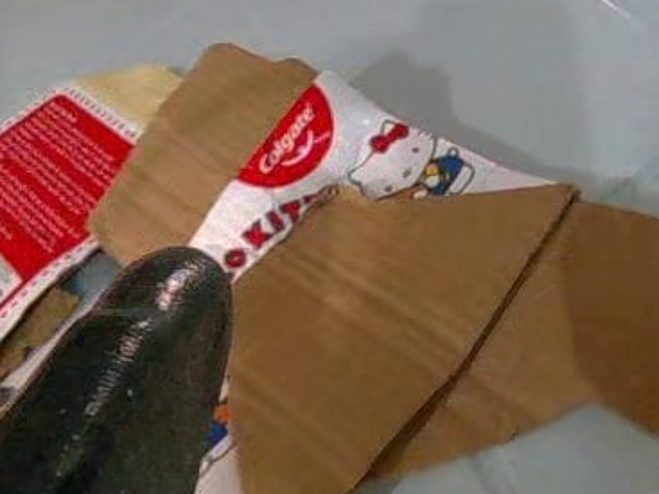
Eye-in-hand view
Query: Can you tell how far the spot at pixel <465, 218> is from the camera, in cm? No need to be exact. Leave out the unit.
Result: 16
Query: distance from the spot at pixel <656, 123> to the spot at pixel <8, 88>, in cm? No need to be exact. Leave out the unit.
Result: 26
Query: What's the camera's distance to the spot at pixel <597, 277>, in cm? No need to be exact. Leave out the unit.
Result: 14
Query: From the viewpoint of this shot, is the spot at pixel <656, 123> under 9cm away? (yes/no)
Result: No.
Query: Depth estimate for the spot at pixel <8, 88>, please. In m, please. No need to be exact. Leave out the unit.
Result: 0.32
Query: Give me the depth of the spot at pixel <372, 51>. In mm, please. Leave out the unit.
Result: 234
